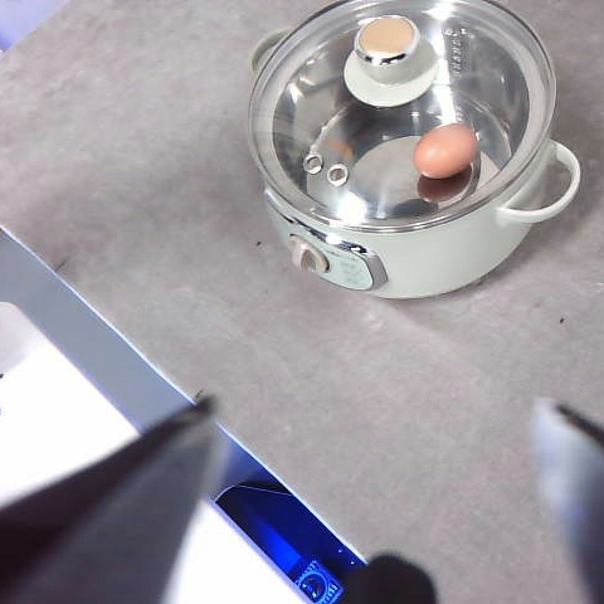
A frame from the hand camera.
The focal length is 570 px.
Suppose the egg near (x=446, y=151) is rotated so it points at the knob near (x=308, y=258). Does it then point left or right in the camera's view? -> left
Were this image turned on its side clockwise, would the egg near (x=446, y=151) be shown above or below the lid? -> below
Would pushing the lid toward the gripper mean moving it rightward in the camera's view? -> yes
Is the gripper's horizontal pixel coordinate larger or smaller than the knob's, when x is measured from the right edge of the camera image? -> smaller
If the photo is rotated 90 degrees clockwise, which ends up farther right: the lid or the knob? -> the lid
